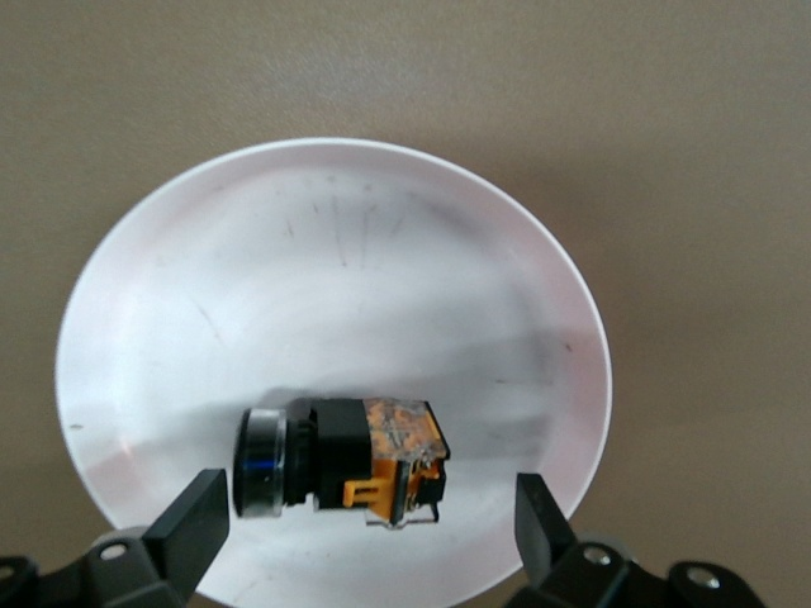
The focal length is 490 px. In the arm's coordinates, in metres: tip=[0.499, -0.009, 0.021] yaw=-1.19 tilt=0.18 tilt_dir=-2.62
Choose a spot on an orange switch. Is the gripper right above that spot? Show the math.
Orange switch: at (342, 459)
Where the gripper would land: (376, 485)
Offset right in the picture ≈ -0.010 m
Offset up in the picture ≈ 0.015 m
Picture right, in the arm's axes = (cos(yaw), sin(yaw)) = (cos(-1.19), sin(-1.19)) = (0.372, -0.928)
Picture up, in the arm's axes = (-sin(yaw), cos(yaw)) = (0.928, 0.372)
Move = offset right · picture right + offset up · picture up = -0.010 · (0.372, -0.928) + 0.015 · (0.928, 0.372) = (0.010, 0.015) m
Target = tip + move = (0.499, -0.009) + (0.010, 0.015) = (0.509, 0.006) m
Length of the move = √(0.010² + 0.015²) = 0.018 m
Lined up (within 0.02 m)? 0.018 < 0.02, so yes
